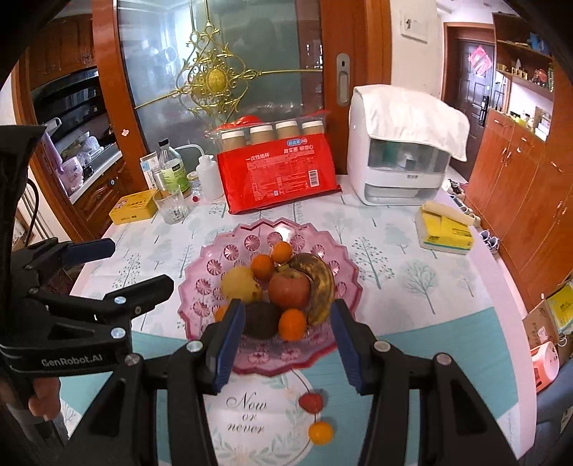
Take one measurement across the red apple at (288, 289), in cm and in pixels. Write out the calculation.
Physical span ≈ 6.5 cm
Endpoints: (267, 289), (310, 289)
Span in pixels = 310 − 267 = 43 px
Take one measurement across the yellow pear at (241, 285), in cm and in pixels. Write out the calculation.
Physical span ≈ 5.5 cm
Endpoints: (223, 295), (255, 279)
Span in pixels = √((255 − 223)² + (295 − 279)²) = 36 px
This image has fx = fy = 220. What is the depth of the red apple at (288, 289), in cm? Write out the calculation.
Depth = focal length × physical span / span in pixels = 220 × 6.5 / 43 = 33.3 cm
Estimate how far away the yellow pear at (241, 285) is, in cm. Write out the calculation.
Depth = focal length × physical span / span in pixels = 220 × 5.5 / 36 = 33.6 cm
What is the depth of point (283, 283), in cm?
32.3
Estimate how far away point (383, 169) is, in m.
0.437
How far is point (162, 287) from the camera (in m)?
0.123
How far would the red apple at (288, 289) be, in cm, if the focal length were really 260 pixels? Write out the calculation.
Depth = focal length × physical span / span in pixels = 260 × 6.5 / 43 = 39.3 cm
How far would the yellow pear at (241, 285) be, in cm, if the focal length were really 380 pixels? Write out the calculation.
Depth = focal length × physical span / span in pixels = 380 × 5.5 / 36 = 58.1 cm
